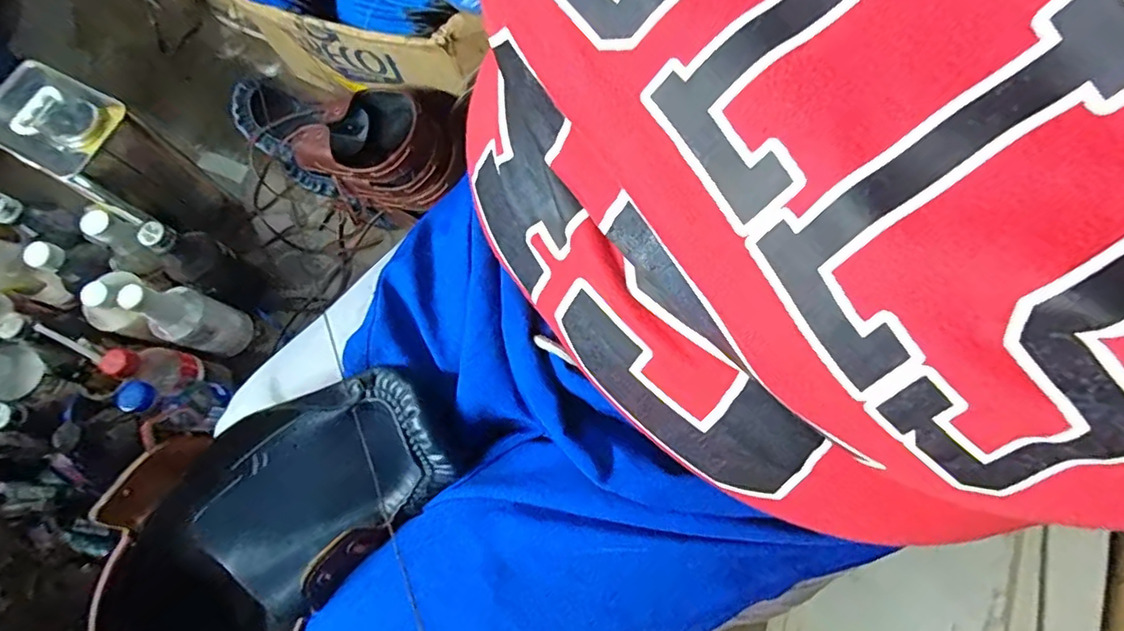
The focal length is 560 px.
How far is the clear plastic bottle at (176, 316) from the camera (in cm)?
69.5
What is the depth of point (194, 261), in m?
0.692
